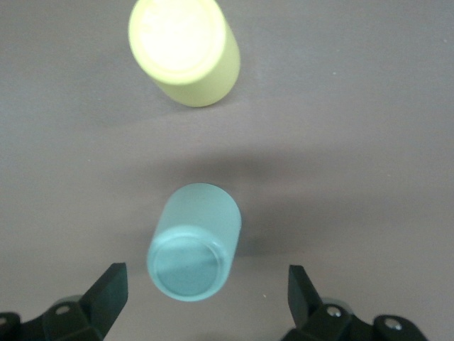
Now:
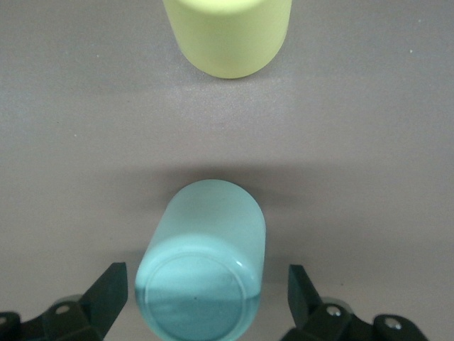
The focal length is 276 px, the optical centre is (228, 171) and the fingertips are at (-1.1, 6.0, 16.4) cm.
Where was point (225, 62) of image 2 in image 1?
[194, 100]
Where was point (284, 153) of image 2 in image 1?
[249, 157]
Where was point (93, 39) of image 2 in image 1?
[95, 87]
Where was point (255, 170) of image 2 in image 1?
[230, 167]
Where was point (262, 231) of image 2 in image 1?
[236, 220]
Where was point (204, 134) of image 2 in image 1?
[186, 150]
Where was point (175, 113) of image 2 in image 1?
[162, 136]
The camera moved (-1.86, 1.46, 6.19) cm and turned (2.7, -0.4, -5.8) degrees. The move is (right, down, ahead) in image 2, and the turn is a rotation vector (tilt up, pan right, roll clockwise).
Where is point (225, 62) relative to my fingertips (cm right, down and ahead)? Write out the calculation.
Same point in image 1: (194, 100)
Lens distortion: small
With the camera's turn undone = (194, 100) rotated by (-2.7, 0.4, 5.8) degrees = (203, 111)
Parallax in y = 111 - 62 = 49 px
Pixels from centre = 111 - 171 = -60 px
Depth = (focal length × move down - pixels from centre × move ahead) / parallax = (276 × 1.46 - (-60) × 6.19) / 49 = (402.96 - (-371.4)) / 49 = 774.36 / 49 = 15.8 cm
Right of the camera = (x - centre x) × depth / focal length = (225 - 228) × 15.8 / 276 = -0.2 cm
Down from the camera = (y - centre y) × depth / focal length = (62 - 171) × 15.8 / 276 = -6.2 cm
Offset = (right, down, depth) - fingertips = (-0.2, -6.2, 15.8) - (-1.1, 6.0, 16.4) = (0.9, -12.2, -0.6) cm
Between the fingers? no
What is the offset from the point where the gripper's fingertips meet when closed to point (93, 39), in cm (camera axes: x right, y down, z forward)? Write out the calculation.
Same point in image 1: (95, 87)
Lens distortion: small
With the camera's turn undone = (95, 87) rotated by (-2.7, 0.4, 5.8) degrees = (108, 89)
Parallax in y = 89 - 39 = 50 px
Pixels from centre = 89 - 171 = -82 px
Depth = (focal length × move down - pixels from centre × move ahead) / parallax = (276 × 1.46 - (-82) × 6.19) / 50 = (402.96 - (-507.58)) / 50 = 910.54 / 50 = 18.2 cm
Right of the camera = (x - centre x) × depth / focal length = (93 - 228) × 18.2 / 276 = -8.9 cm
Down from the camera = (y - centre y) × depth / focal length = (39 - 171) × 18.2 / 276 = -8.7 cm
Offset = (right, down, depth) - fingertips = (-8.9, -8.7, 18.2) - (-1.1, 6.0, 16.4) = (-7.8, -14.7, 1.8) cm
Between the fingers? no
